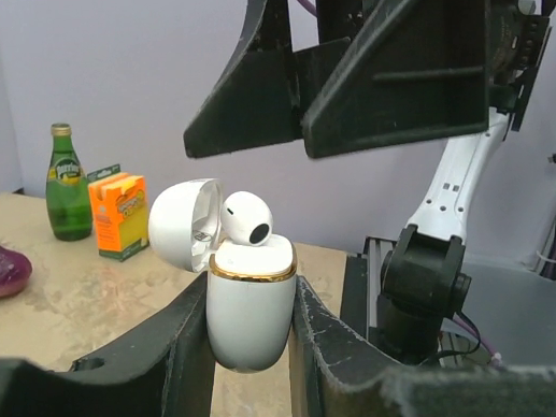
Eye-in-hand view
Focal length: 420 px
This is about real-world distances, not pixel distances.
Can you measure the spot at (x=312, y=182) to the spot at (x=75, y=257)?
roughly 16.1 in
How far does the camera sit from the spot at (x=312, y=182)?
Somewhere near 29.7 in.
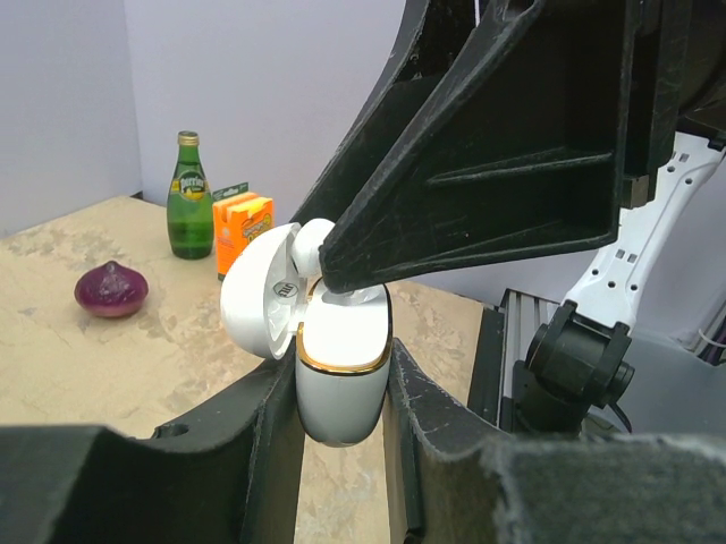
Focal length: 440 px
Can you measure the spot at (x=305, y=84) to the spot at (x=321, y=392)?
roughly 26.9 in
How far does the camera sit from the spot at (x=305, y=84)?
Somewhere near 27.2 in.
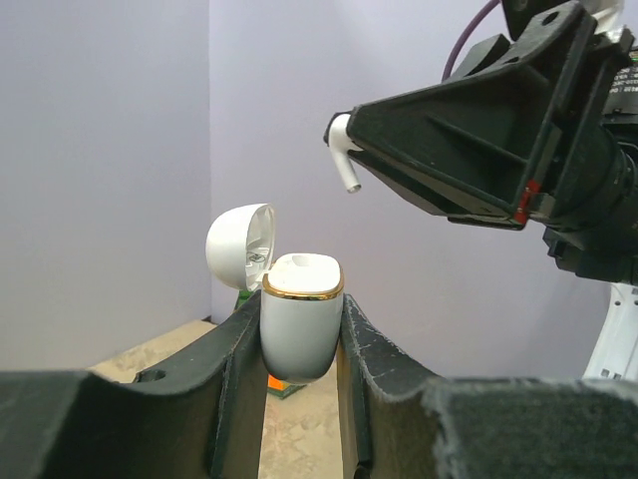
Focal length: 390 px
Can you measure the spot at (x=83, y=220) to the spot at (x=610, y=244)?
roughly 29.8 in
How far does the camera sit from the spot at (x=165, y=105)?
Somewhere near 31.9 in.
